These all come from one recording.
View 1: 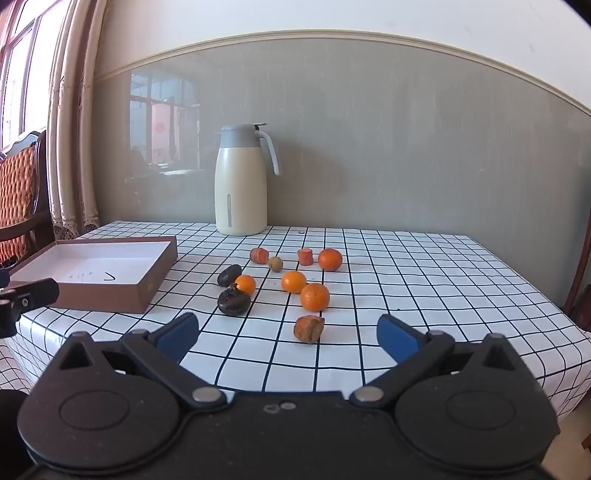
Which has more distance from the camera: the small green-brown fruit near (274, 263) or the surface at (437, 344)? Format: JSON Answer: {"result": "small green-brown fruit near (274, 263)"}
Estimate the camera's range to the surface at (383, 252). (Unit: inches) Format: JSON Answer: {"result_in": 22.8}
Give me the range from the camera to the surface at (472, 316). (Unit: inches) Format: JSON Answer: {"result_in": 13.0}
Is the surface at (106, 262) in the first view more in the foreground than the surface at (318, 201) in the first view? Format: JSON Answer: {"result": true}
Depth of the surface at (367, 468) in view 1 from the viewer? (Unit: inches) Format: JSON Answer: {"result_in": 1.4}
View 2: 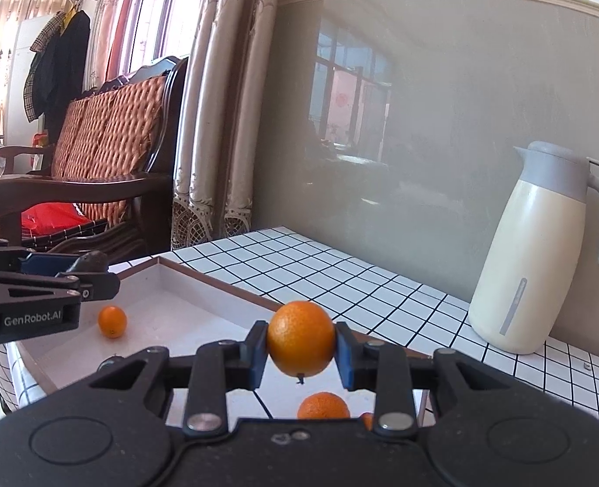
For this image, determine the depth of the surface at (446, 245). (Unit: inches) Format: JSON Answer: {"result_in": 20.5}
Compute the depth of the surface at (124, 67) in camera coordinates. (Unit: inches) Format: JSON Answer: {"result_in": 61.7}
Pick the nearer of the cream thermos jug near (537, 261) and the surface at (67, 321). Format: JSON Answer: {"result": "surface at (67, 321)"}
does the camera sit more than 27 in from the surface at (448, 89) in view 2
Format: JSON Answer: {"result": false}
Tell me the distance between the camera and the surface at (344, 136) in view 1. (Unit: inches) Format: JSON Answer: {"result_in": 26.8}
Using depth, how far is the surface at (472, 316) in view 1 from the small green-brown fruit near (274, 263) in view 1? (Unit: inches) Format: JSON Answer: {"result_in": 13.1}
